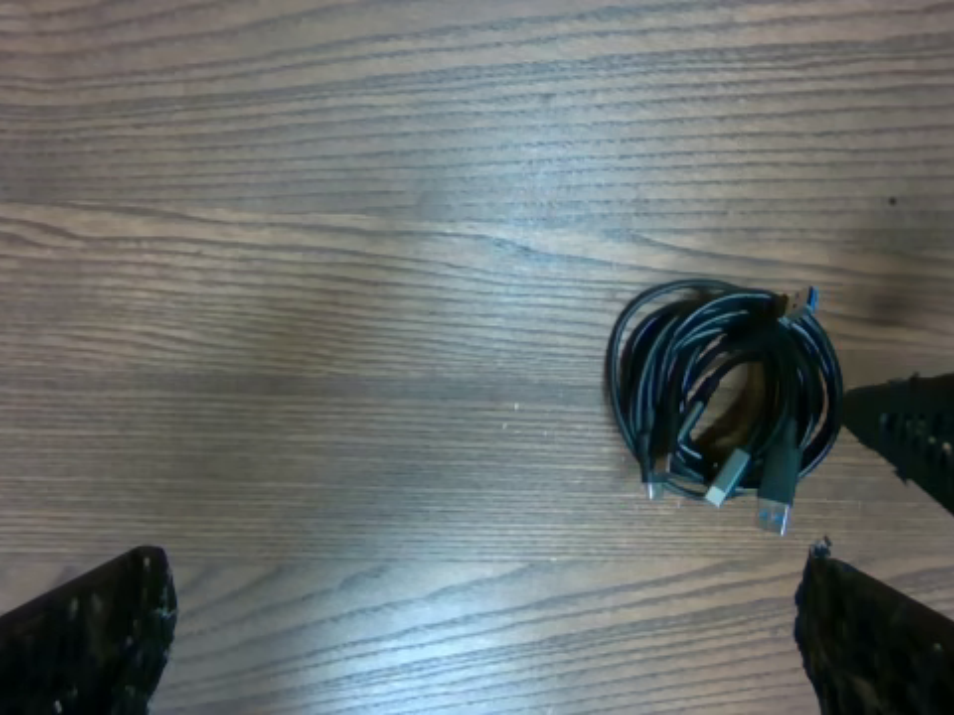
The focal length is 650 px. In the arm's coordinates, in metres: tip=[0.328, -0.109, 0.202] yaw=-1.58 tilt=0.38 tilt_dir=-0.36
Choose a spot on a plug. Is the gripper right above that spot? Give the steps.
Plug: pixel (782, 463)
Spot straight below the gripper: (432, 384)
Error right in the image ≈ 0.145 m
Error up in the image ≈ -0.028 m
Image right, in the arm's axes = (cos(yaw), sin(yaw)) = (cos(-1.58), sin(-1.58)) = (-0.009, -1.000)
Image up, in the arm's axes = (-sin(yaw), cos(yaw)) = (1.000, -0.009)
Move = error right * image right + error up * image up = 0.145 * (-0.009, -1.000) + (-0.028) * (1.000, -0.009) = (-0.029, -0.145) m
New position = tip + move = (0.328, -0.109) + (-0.029, -0.145) = (0.299, -0.254) m
Distance to move = sqrt((-0.029)^2 + (-0.145)^2) = 0.148 m
Lined up (within 0.02 m)? 0.148 >= 0.02, so no
